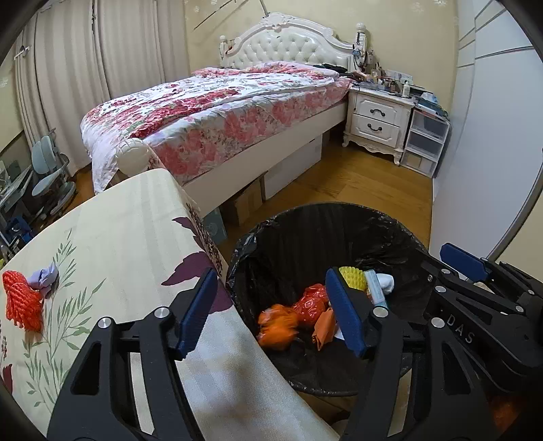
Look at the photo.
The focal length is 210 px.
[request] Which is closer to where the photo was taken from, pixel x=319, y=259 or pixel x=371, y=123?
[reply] pixel x=319, y=259
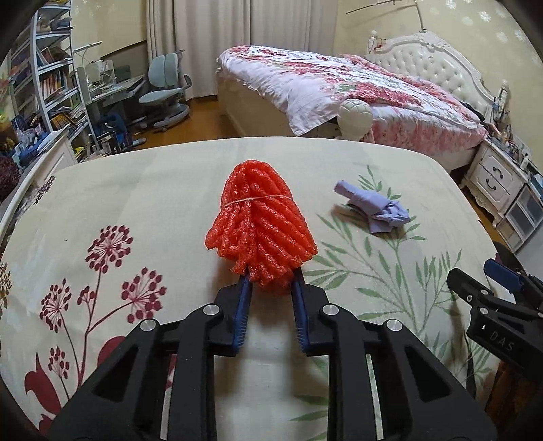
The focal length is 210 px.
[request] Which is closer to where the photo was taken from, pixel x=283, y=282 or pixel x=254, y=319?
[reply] pixel x=283, y=282
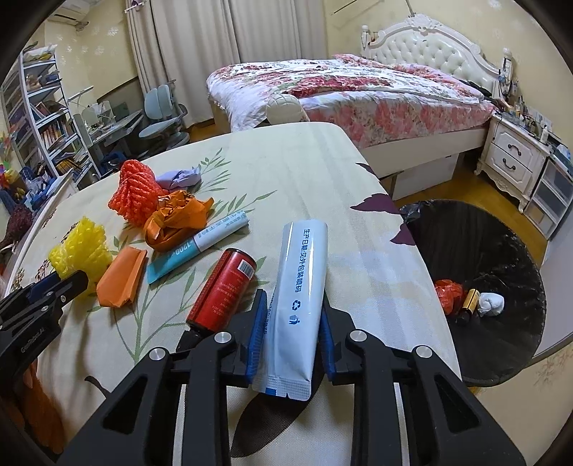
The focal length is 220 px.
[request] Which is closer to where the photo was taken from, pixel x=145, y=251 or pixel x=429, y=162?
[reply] pixel x=145, y=251
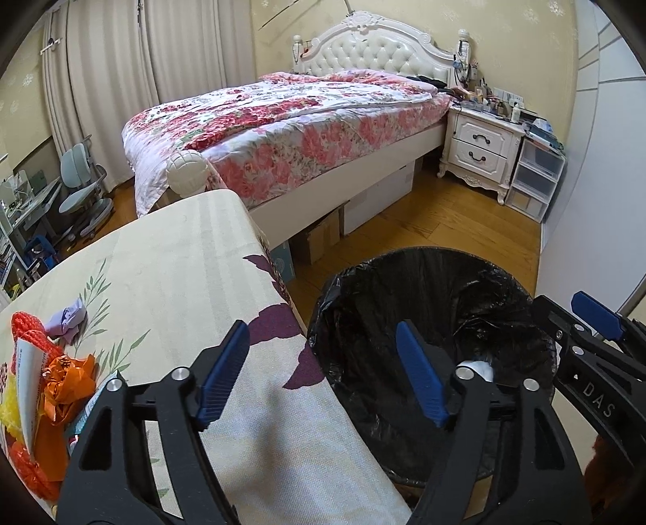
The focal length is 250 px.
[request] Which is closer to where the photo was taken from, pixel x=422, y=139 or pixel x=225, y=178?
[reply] pixel x=225, y=178
